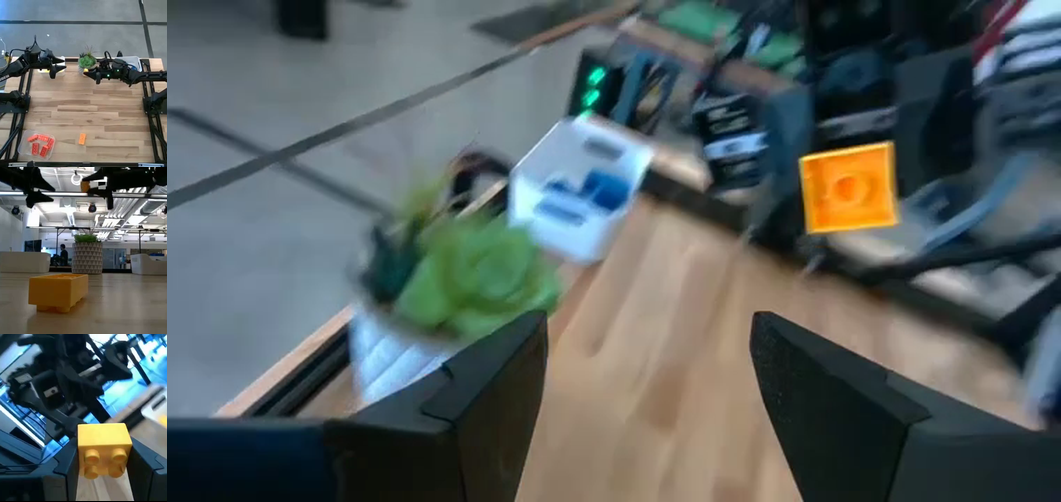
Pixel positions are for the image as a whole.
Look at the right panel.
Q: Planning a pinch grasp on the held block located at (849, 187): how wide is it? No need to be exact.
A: around 40 mm
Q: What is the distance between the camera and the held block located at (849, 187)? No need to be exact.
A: around 203 mm
